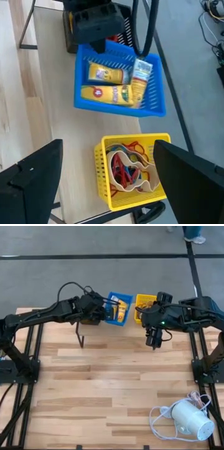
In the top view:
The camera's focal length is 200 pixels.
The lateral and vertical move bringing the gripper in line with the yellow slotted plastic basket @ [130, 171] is 6 centimetres right and 17 centimetres down.
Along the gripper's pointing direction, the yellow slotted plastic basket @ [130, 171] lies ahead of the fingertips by 20 centimetres.
